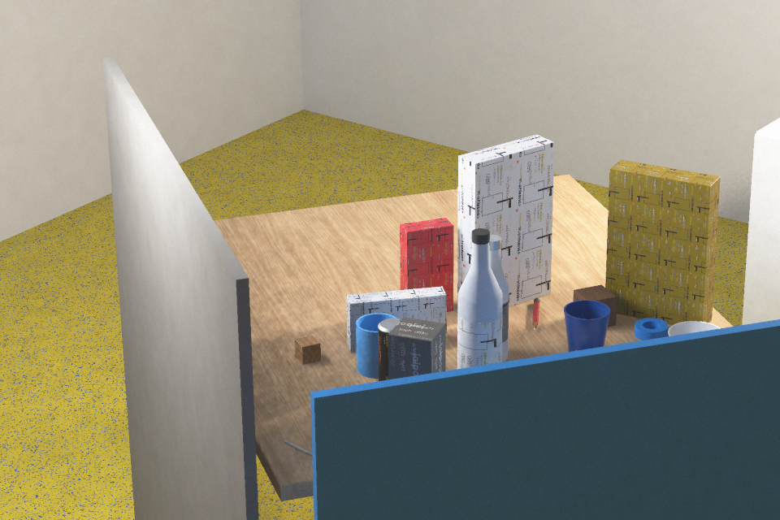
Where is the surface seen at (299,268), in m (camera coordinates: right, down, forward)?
(-0.178, 0.017, 4.027)

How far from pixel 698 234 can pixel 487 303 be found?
47.6 cm

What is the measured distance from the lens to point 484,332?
3458 millimetres

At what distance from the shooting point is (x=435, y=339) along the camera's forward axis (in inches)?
128.75

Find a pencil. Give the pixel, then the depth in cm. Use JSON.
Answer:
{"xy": [535, 313], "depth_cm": 380.7}

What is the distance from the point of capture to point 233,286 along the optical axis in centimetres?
310.6

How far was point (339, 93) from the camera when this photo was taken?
6868 mm

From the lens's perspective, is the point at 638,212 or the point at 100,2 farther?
the point at 100,2

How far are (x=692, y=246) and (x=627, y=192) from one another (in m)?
0.152

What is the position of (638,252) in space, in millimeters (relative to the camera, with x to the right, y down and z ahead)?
(455, -14, 3755)

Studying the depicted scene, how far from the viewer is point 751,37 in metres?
5.836

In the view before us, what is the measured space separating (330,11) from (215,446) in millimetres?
3531

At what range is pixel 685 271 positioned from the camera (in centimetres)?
372.4

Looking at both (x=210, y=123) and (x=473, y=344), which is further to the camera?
(x=210, y=123)

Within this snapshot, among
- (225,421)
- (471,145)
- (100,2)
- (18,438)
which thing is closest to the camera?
(225,421)

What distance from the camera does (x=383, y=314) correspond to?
11.890 feet

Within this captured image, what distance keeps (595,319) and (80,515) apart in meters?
1.517

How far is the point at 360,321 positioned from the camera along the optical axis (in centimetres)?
361.1
